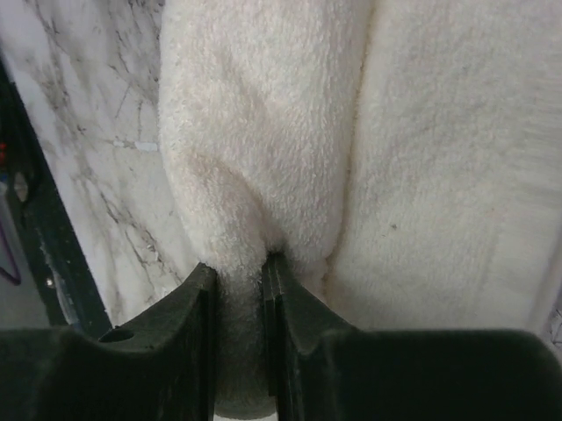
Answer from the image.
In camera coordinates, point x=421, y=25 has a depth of 11.4 centimetres.
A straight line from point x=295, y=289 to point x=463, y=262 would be 5.4 centimetres long.
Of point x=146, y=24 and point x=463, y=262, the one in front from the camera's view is point x=463, y=262.
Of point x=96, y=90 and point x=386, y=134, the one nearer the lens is point x=386, y=134.
